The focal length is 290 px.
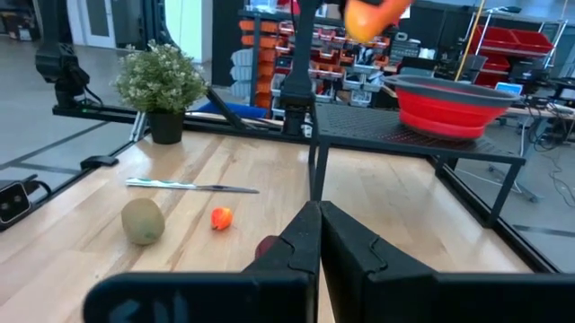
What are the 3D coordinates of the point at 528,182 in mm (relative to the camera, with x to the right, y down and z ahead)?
(2371, 198, 2831)

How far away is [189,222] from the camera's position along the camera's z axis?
1.402 feet

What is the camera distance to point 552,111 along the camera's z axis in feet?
7.252

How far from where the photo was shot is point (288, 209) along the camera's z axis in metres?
0.489

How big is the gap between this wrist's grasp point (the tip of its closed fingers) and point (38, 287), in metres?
0.354

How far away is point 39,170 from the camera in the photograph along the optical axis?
2070mm

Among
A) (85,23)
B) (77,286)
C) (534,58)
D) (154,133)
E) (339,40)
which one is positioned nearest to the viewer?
(77,286)

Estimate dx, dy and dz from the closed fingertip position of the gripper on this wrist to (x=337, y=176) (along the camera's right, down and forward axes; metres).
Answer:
(0.094, 0.011, 0.514)

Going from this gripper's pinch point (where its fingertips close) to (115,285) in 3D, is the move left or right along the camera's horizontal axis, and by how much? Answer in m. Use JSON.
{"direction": "left", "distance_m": 0.031}

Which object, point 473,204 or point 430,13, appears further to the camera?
point 430,13

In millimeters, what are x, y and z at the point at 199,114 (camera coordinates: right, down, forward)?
(-256, -139, 837)

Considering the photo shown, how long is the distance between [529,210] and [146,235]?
9.608ft

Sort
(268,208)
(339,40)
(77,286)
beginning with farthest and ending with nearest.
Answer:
(339,40) → (268,208) → (77,286)

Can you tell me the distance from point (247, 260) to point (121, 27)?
5989 mm

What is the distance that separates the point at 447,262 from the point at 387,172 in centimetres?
28.8

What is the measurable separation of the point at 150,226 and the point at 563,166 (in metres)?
4.515

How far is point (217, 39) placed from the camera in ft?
13.138

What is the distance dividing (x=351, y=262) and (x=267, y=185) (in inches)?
19.52

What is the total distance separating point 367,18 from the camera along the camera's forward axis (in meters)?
0.336

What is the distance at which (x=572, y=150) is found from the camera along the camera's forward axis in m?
3.908

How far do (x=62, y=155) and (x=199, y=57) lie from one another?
9.063 ft

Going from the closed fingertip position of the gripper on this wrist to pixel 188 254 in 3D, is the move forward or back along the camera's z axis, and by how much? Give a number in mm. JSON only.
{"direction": "forward", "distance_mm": 261}

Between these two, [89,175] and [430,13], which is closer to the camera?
[89,175]

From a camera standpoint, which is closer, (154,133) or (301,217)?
(301,217)

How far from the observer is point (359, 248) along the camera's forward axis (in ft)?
0.220

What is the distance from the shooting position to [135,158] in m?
0.595

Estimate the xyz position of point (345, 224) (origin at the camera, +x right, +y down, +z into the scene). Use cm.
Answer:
(1.6, 1.8, 8.2)
